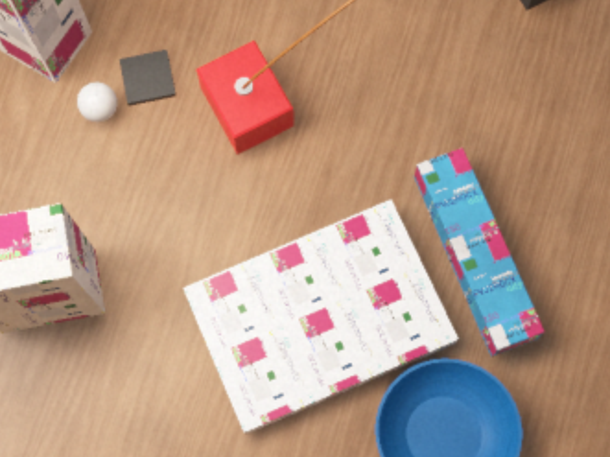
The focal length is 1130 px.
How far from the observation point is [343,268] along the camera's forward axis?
1048 millimetres

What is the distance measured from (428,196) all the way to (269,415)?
0.252m

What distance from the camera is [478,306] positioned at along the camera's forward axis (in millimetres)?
1027

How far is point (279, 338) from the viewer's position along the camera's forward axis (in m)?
1.030

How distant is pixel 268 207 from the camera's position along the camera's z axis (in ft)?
3.579

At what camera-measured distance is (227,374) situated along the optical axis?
1021 millimetres

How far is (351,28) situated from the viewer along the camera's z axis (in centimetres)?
114.1

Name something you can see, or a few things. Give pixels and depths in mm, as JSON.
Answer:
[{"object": "ball", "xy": [96, 102], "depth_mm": 1082}]

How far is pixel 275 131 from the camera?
1.099 m

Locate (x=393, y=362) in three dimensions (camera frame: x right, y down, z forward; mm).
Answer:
(80, 121, 1024)

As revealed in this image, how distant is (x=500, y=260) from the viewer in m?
1.034

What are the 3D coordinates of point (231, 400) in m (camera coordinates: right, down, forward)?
(-0.066, 0.156, 1.015)
